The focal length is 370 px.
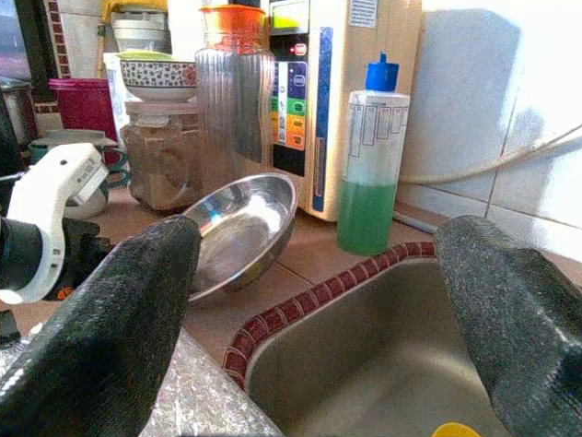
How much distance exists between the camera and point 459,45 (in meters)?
0.452

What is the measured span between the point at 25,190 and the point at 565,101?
50.3 centimetres

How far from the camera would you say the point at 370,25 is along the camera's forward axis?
37.6 centimetres

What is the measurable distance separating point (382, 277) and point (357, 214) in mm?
76

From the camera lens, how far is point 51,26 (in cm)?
72.2

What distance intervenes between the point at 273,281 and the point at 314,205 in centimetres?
12.6

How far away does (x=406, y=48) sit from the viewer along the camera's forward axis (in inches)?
17.23

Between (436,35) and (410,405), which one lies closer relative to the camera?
(410,405)

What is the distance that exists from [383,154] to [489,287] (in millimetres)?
300

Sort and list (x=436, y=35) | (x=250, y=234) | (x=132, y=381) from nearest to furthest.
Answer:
1. (x=132, y=381)
2. (x=250, y=234)
3. (x=436, y=35)

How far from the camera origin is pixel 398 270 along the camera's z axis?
1.366 feet

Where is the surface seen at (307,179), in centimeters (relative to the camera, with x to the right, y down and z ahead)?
(1.9, -4.7, 44.1)

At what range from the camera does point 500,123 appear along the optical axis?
43.8cm

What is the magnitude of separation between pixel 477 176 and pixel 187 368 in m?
0.412

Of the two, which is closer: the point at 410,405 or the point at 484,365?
the point at 484,365

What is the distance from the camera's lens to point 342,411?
37.8cm

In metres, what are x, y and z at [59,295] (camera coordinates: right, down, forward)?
(-0.157, 0.052, 0.249)

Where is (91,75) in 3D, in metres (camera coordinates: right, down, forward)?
(-0.429, -0.308, 0.784)

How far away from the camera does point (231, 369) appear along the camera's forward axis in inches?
10.15

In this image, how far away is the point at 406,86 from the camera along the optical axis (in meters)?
0.466

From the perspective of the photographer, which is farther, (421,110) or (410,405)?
(421,110)

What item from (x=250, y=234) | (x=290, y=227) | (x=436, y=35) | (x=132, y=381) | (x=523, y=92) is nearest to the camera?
(x=132, y=381)
